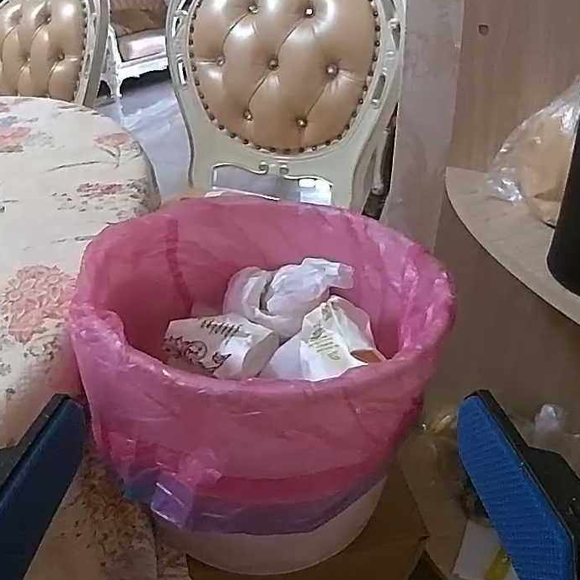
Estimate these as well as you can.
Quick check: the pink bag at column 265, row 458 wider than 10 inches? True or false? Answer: False
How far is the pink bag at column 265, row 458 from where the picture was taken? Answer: 237 millimeters
